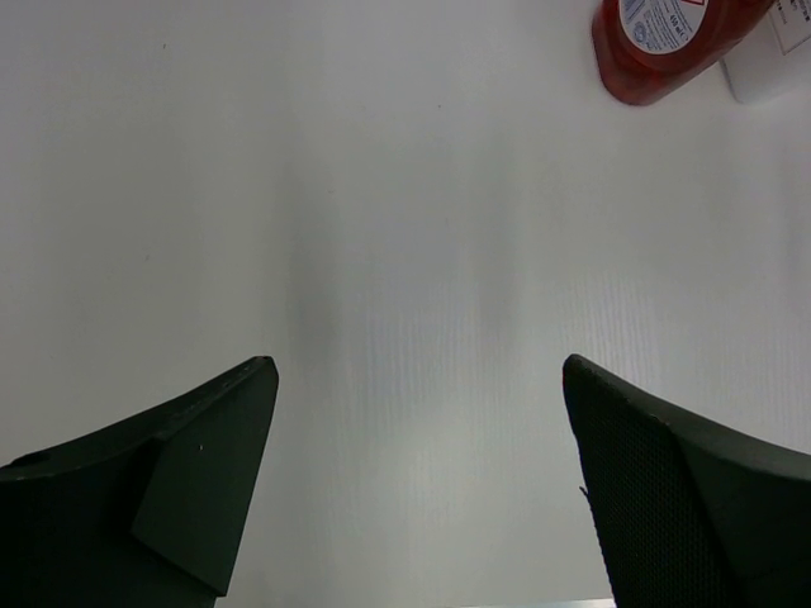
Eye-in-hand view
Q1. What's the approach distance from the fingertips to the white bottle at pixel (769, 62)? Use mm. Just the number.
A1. 235

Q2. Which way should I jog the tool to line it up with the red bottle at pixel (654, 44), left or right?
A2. right

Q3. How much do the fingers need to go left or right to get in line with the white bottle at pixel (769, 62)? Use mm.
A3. right 221

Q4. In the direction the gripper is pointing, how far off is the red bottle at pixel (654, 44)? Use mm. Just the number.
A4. 222

